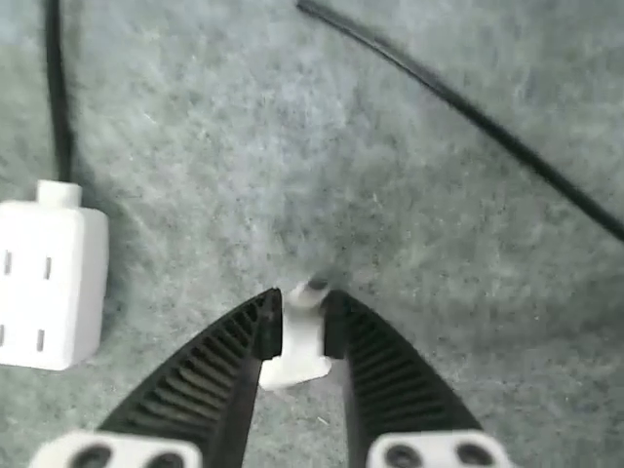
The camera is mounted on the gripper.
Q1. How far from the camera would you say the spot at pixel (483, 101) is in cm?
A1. Roughly 13.9 centimetres

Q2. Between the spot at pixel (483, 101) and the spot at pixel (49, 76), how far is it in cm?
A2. Roughly 14.1 centimetres

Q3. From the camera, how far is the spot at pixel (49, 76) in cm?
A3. Roughly 14.6 centimetres

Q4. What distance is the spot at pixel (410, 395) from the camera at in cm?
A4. Roughly 8.8 centimetres

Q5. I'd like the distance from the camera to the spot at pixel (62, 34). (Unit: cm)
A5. Roughly 14.1 centimetres

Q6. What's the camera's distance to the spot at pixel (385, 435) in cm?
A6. Roughly 7.9 centimetres

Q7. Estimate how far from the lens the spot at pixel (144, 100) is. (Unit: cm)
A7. Roughly 14.3 centimetres

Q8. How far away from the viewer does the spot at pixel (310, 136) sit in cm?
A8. Roughly 14.4 centimetres

